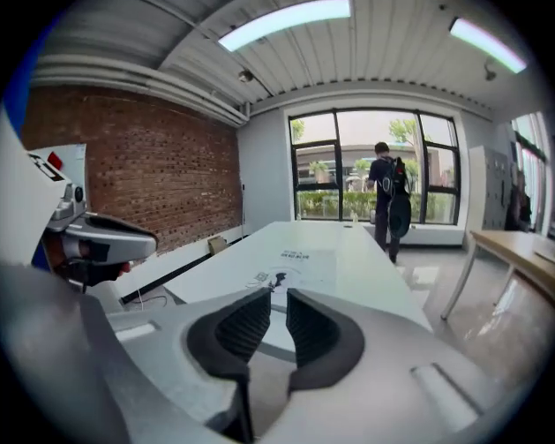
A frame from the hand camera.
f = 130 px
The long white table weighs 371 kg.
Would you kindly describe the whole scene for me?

This is a wide, fisheye view of an indoor room, seen from behind a gripper with dark ridged fingers. A long white table stretches ahead towards a large window, where someone in dark clothes is standing with a bag on their back. There is a brick wall on the left and a wooden-topped table on the right.

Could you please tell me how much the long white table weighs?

The long white table weighs 371 kg.

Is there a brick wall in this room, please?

Yes, there is.

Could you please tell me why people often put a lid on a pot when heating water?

A lid keeps the heat in, so the water boils faster.

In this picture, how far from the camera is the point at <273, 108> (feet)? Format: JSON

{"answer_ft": 7.2}

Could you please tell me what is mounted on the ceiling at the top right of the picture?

It is a long, bright ceiling light.

